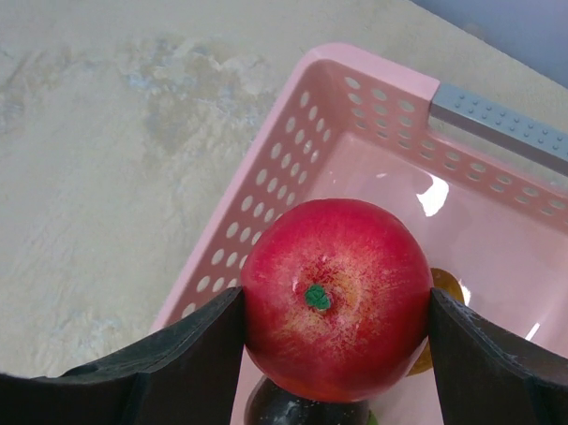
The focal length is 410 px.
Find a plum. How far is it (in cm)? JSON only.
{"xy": [306, 422], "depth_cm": 18.5}
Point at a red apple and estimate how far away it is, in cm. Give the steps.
Pixel: (336, 298)
Opposite edges: (336, 199), (336, 401)
Size in the image = 401 - 199 = 202 px
Physical size ≈ 6.2 cm
Distance = focal length · physical size / size in the image = 410 · 6.2 / 202 = 12.6 cm
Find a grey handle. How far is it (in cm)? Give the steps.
Pixel: (521, 134)
Opposite edges: (514, 152), (529, 119)
Size in the image = √((529 - 514)² + (152 - 119)²) = 36 px
Physical size ≈ 1.5 cm
Distance = focal length · physical size / size in the image = 410 · 1.5 / 36 = 17.1 cm
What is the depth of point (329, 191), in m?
0.263
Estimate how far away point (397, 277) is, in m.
0.121
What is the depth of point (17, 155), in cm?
30.5
